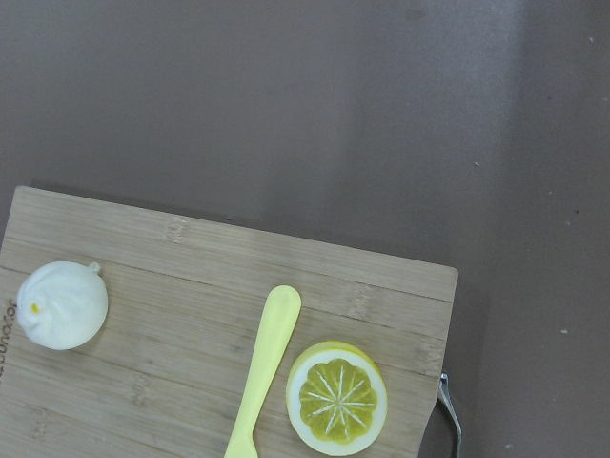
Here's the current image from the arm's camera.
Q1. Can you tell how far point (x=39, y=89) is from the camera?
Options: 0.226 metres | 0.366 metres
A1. 0.366 metres

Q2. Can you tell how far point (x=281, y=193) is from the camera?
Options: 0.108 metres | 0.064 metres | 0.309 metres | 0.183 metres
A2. 0.309 metres

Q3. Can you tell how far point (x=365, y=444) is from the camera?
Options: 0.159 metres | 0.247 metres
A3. 0.247 metres

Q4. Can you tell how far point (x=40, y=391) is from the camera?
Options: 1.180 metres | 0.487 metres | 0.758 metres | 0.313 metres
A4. 0.313 metres

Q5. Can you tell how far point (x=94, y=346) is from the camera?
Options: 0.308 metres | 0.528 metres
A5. 0.308 metres

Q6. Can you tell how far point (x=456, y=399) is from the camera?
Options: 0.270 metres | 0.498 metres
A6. 0.270 metres

